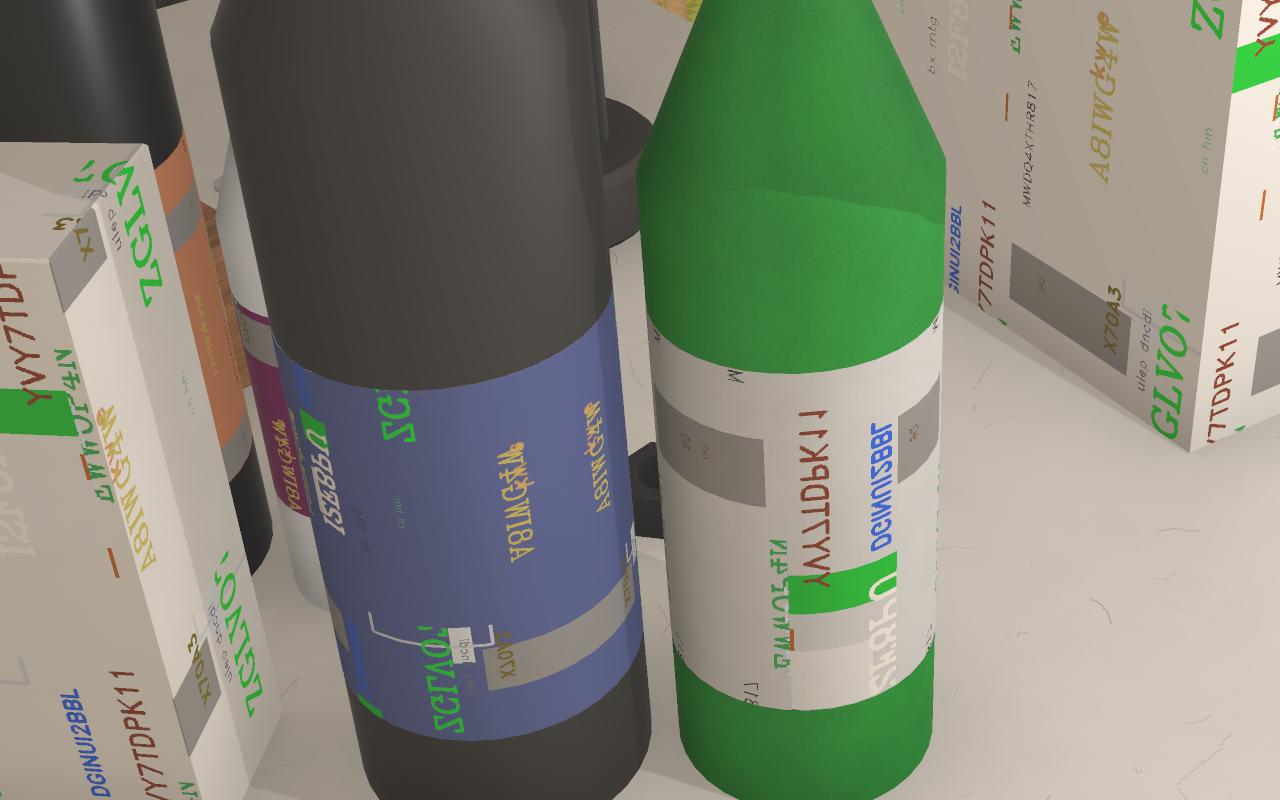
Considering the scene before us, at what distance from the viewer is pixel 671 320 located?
1.520 ft

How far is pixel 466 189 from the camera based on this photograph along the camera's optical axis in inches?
16.61

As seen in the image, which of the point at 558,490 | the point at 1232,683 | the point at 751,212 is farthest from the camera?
the point at 1232,683

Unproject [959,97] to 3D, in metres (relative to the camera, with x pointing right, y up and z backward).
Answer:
(0.121, 0.114, -0.715)

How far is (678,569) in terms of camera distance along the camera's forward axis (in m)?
0.514

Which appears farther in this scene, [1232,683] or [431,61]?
[1232,683]

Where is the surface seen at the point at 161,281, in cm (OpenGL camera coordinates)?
(-12.3, 3.1, -48.7)

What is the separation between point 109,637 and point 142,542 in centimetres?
3.2

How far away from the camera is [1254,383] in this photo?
662 mm

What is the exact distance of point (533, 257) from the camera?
1.444 feet

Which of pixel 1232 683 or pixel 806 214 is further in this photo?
pixel 1232 683

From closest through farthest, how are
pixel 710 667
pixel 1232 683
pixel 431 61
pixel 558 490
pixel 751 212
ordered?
pixel 431 61 < pixel 751 212 < pixel 558 490 < pixel 710 667 < pixel 1232 683

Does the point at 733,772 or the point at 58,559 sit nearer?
the point at 58,559

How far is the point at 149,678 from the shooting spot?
0.501 meters

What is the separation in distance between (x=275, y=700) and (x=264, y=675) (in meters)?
0.014

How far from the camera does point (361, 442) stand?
0.462 metres

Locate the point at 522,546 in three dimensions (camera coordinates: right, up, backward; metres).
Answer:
(-0.030, -0.037, -0.480)

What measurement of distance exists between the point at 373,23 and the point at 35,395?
0.419 ft

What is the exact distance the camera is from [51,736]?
0.521 metres

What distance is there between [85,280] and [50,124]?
0.099 metres

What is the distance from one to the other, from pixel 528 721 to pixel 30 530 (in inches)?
5.49

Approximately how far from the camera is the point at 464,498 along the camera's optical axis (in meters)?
0.467

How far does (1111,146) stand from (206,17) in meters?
0.593
